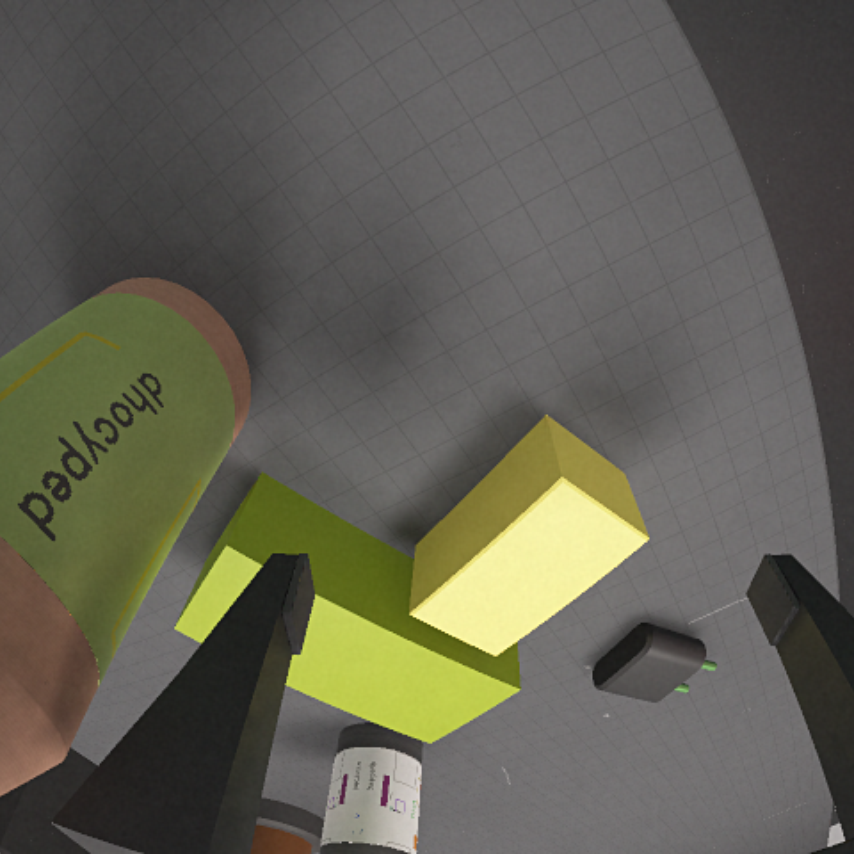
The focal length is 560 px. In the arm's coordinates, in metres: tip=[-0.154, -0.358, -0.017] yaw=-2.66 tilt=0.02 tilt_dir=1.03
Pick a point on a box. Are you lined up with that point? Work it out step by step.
Box: at (525, 541)
Spot straight below the gripper: (537, 509)
Gap right in the picture ≈ -0.002 m
Gap up in the picture ≈ -0.012 m
Picture right, in the arm's axes = (cos(yaw), sin(yaw)) = (cos(-2.66), sin(-2.66)) = (-0.886, -0.463)
Picture up, in the arm's axes = (-sin(yaw), cos(yaw)) = (0.463, -0.886)
Move = gap right × picture right + gap up × picture up = -0.002 × (-0.886, -0.463) + (-0.012) × (0.463, -0.886) = (-0.004, 0.012) m
Goal = tip + move = (-0.154, -0.358) + (-0.004, 0.012) = (-0.158, -0.346) m
Distance to move = √((-0.004)² + 0.012²) = 0.013 m
Lined up (within 0.02 m)? 0.013 < 0.02, so yes
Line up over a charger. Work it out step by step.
Charger: at (650, 664)
Spot straight below the gripper: (537, 509)
Gap right in the picture ≈ 0.064 m
Gap up in the picture ≈ -0.096 m
Picture right, in the arm's axes = (cos(yaw), sin(yaw)) = (cos(-2.66), sin(-2.66)) = (-0.886, -0.463)
Picture up, in the arm's axes = (-sin(yaw), cos(yaw)) = (0.463, -0.886)
Move = gap right × picture right + gap up × picture up = 0.064 × (-0.886, -0.463) + (-0.096) × (0.463, -0.886) = (-0.101, 0.055) m
Goal = tip + move = (-0.154, -0.358) + (-0.101, 0.055) = (-0.255, -0.303) m
Distance to move = √((-0.101)² + 0.055²) = 0.115 m
Lined up already (within 0.02 m)? 0.115 ≥ 0.02, so no
